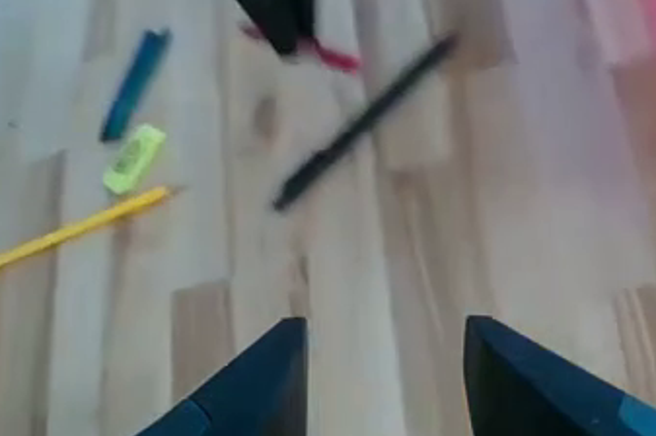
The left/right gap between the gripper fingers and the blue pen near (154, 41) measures 0.139 m to the left.
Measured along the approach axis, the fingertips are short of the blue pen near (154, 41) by 0.373 m.
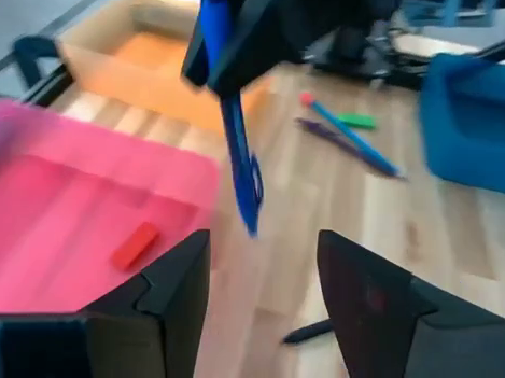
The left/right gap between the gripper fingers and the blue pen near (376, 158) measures 0.156 m to the right.
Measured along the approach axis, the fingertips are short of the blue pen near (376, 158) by 0.311 m.
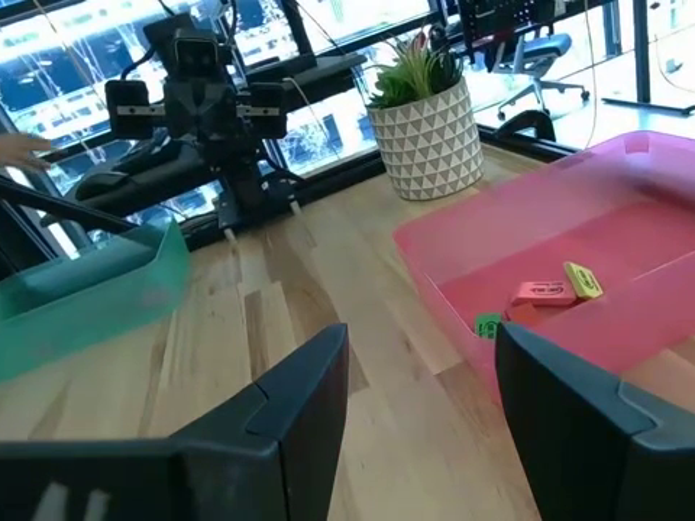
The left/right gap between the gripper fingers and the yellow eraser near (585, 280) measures 0.142 m to the right.
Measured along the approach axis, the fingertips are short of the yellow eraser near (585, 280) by 0.234 m.
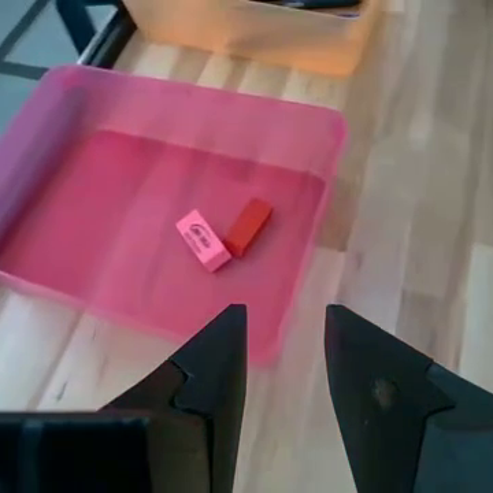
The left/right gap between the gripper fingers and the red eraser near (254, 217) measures 0.010 m to the left.
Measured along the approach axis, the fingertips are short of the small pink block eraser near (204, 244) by 0.226 m.
